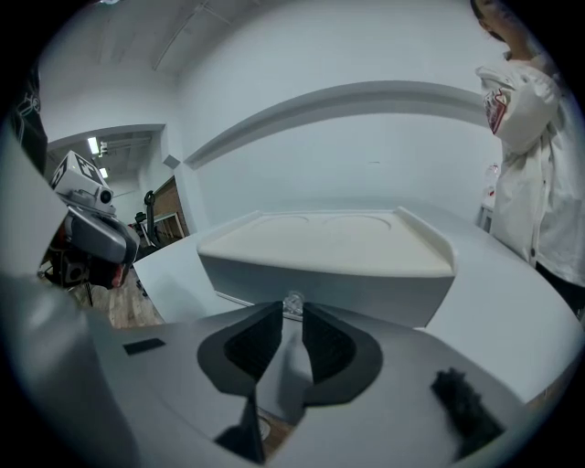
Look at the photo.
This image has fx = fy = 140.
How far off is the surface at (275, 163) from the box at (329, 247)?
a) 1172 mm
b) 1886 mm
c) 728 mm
a
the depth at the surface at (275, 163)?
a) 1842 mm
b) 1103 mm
b
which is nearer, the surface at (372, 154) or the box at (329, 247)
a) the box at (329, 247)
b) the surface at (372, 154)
a
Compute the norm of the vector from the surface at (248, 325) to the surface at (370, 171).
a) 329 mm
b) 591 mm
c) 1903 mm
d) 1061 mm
d
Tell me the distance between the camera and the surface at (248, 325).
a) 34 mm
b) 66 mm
b
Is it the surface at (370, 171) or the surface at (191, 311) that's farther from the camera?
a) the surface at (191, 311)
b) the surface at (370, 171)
b
